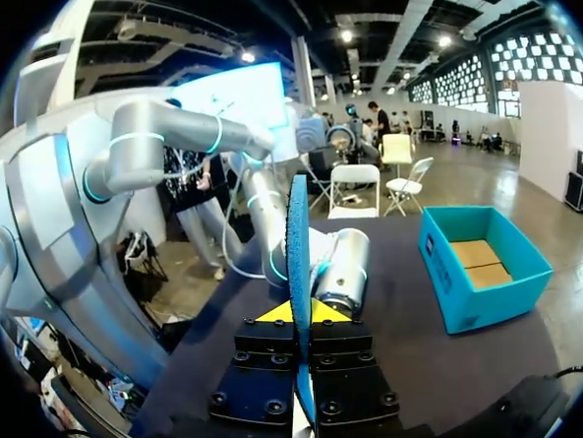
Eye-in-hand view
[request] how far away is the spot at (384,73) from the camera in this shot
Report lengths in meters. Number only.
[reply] 5.497
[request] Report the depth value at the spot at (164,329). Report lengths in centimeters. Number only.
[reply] 91.8
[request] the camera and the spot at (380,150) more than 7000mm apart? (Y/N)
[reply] N
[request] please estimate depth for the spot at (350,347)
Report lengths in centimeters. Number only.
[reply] 7.1
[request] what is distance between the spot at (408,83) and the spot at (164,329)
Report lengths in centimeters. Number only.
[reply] 852.8
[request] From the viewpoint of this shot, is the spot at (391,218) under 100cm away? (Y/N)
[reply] Y
